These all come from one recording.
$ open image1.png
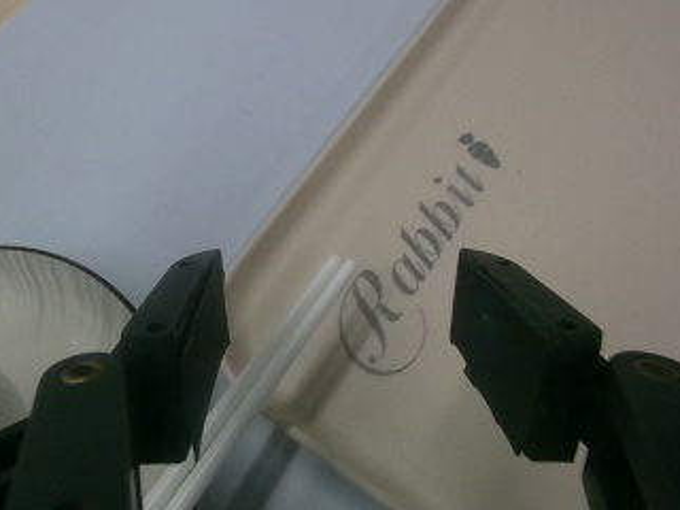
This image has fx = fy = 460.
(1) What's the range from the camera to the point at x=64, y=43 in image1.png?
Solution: 245 mm.
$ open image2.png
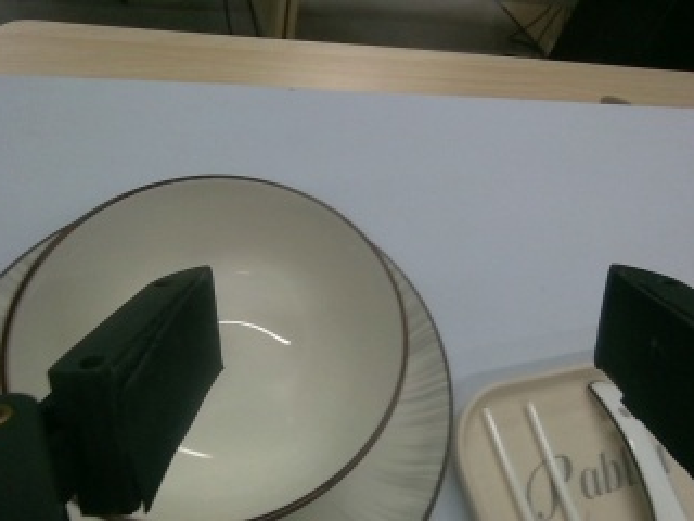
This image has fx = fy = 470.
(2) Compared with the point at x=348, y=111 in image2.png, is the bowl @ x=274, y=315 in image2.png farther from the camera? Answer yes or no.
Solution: No.
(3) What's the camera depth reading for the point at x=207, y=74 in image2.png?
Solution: 362 mm.
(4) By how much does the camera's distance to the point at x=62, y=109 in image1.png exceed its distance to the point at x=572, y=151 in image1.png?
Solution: 39 mm.
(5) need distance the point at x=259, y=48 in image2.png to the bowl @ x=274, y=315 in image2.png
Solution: 271 mm.
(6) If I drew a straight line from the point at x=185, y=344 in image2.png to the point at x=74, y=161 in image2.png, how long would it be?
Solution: 227 mm.
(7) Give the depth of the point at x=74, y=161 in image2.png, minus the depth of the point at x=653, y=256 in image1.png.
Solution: 98 mm.
